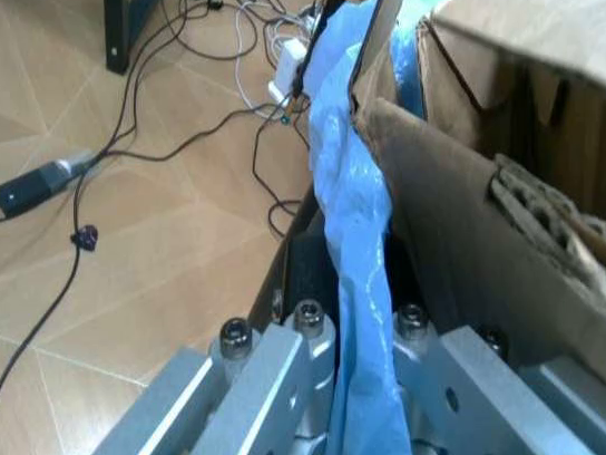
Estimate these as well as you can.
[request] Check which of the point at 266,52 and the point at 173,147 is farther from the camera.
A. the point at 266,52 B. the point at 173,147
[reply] A
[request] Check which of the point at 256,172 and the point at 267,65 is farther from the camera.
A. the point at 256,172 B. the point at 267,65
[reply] B
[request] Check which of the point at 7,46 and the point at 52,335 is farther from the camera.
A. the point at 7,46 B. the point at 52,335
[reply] A
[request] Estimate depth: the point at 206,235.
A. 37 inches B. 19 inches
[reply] A
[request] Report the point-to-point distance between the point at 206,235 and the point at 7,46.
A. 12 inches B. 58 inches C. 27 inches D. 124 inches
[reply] C
